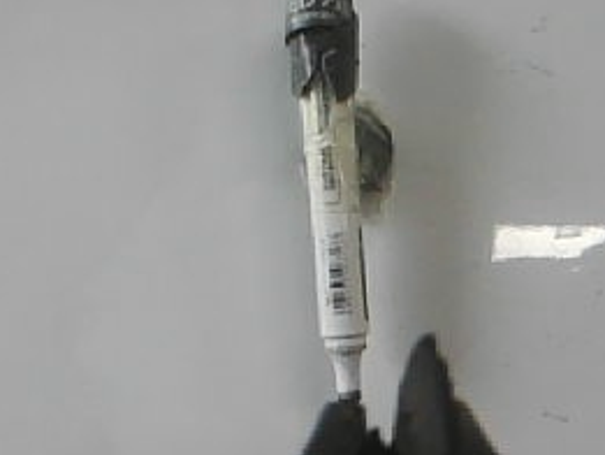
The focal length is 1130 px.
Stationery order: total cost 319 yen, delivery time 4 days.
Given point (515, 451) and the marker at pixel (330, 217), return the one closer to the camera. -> The marker at pixel (330, 217).
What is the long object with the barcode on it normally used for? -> Writing or drawing
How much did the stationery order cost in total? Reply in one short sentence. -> The order cost 319 yen in total.
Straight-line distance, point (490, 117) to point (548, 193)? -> 3.1 cm.
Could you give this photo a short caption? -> Marker above a gripper's fingertips
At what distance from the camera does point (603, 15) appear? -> 35.9 cm.
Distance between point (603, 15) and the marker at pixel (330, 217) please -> 12.5 cm.
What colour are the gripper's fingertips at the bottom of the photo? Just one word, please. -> Black
